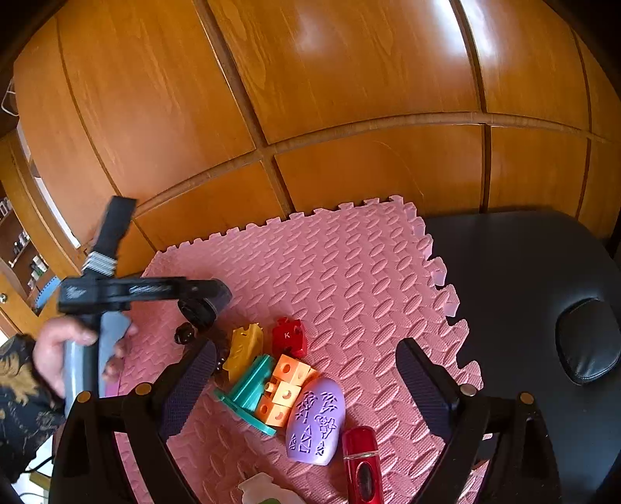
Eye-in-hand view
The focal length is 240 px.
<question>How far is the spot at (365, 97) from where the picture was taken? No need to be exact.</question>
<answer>The depth is 28 cm.</answer>
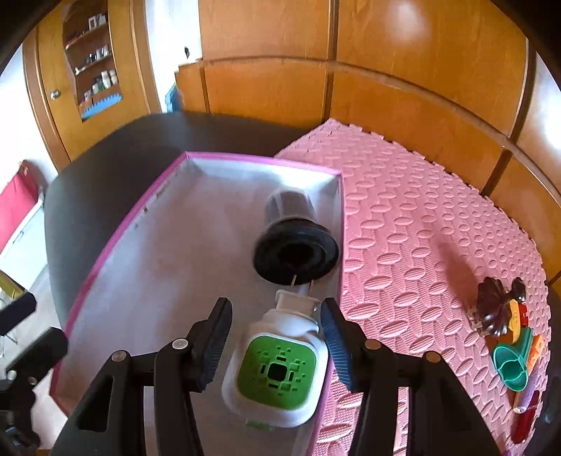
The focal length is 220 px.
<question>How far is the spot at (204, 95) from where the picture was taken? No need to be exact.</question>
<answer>The depth is 51 cm.</answer>
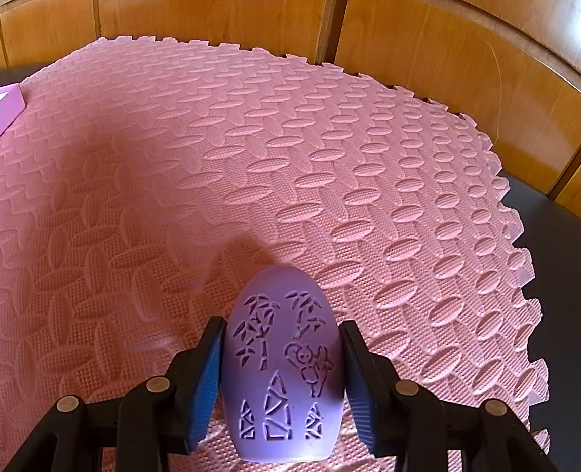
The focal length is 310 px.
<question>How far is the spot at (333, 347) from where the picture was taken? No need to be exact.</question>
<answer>The depth is 10 cm.</answer>
